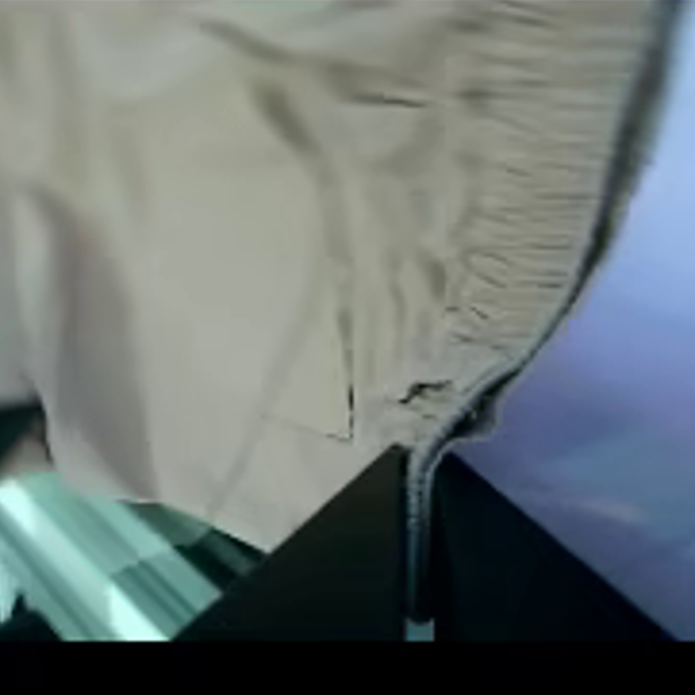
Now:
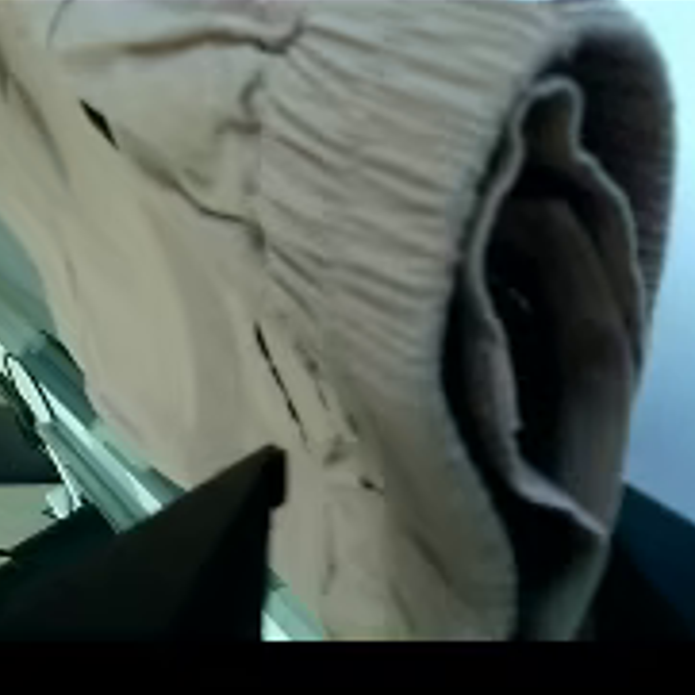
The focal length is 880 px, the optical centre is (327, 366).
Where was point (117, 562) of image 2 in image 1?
on the gripper
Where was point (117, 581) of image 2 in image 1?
on the gripper
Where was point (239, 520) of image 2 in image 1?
on the gripper
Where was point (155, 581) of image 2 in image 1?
on the gripper
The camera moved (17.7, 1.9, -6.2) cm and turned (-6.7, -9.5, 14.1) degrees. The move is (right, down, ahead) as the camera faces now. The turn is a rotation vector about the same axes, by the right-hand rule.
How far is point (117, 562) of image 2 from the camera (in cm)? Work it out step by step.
In image 1: it moves with the camera, so can't triangulate
Depth ~ 11.3 cm
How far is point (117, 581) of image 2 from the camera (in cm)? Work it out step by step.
In image 1: it moves with the camera, so can't triangulate
Depth ~ 10.8 cm
